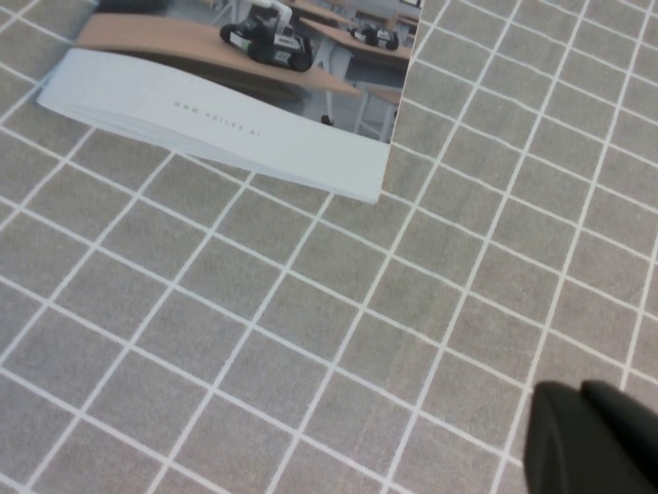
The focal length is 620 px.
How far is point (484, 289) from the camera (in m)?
0.362
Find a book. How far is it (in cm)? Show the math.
Location: (282, 90)
Edge pixels: (82, 29), (398, 103)
Apparent size = √((398 - 82)² + (103 - 29)²) = 325 px
True size ≈ 20.7 cm
Distance from the camera = focal length × true size / apparent size = 620 × 20.7 / 325 = 39.5 cm
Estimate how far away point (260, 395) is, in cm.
31.4
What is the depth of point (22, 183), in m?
0.352
